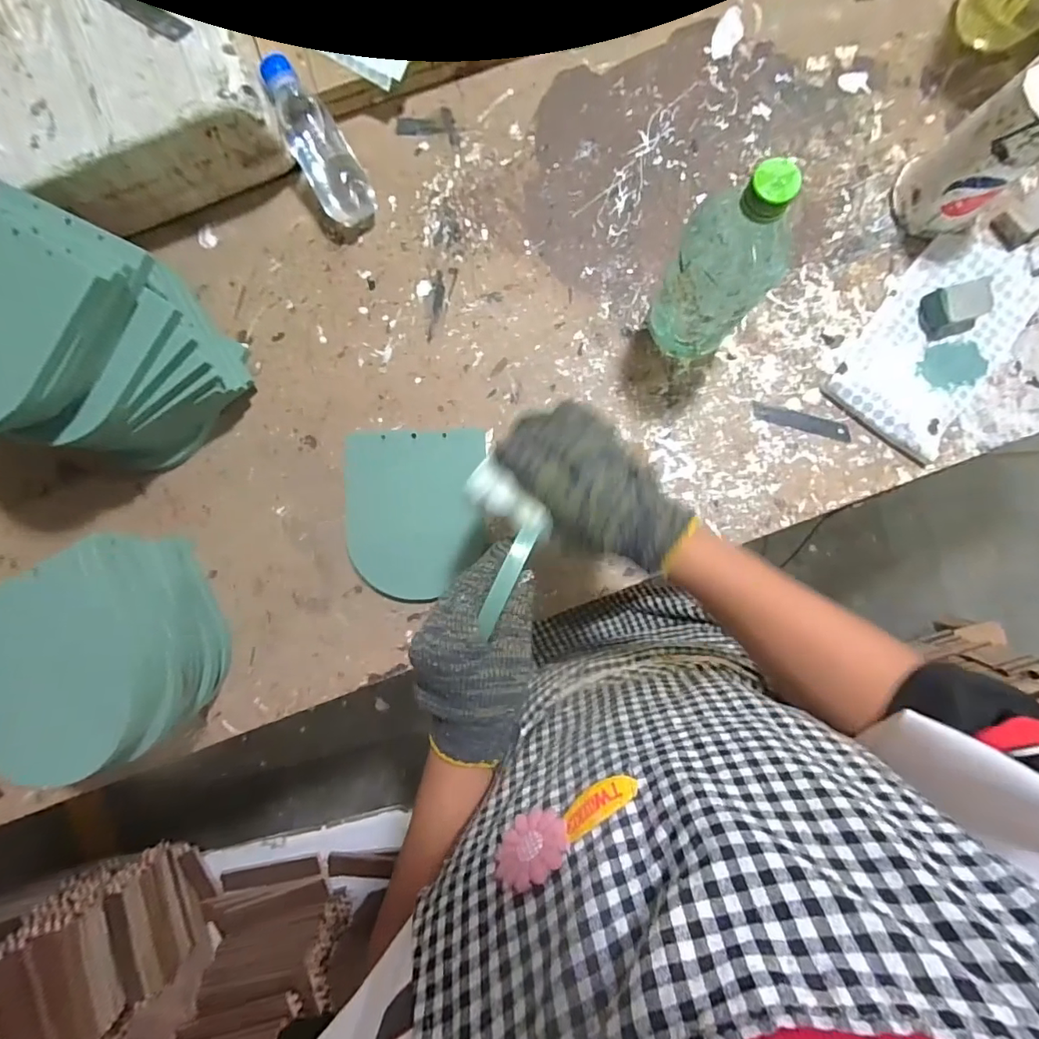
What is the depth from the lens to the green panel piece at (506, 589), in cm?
32.9
